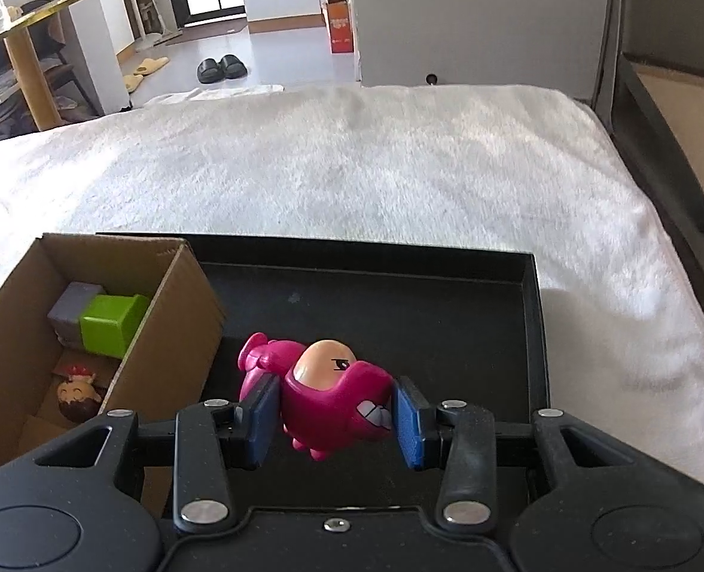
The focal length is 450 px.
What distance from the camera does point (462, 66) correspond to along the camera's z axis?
1.421m

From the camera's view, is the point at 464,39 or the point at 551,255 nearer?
the point at 551,255

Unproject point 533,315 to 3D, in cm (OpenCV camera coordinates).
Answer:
(13.0, 2.2, 30.3)

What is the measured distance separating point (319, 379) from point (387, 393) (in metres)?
0.020

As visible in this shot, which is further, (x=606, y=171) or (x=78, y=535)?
(x=606, y=171)

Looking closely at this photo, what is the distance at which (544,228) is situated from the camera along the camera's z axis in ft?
1.297

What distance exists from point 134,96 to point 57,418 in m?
2.102

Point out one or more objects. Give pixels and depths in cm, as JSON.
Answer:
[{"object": "black tray", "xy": [535, 337], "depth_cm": 29.1}]

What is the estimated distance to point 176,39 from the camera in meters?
2.583

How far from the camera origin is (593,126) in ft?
1.665

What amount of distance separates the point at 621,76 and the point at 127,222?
741 mm

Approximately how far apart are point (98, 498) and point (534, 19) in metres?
1.661

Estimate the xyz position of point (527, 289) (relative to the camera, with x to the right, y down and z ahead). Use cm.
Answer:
(13.4, 0.3, 32.5)

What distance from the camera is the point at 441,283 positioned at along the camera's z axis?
0.352 m

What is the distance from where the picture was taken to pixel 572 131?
1.639ft

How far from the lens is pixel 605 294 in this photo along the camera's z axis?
339 mm

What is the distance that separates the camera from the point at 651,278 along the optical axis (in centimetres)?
33.5
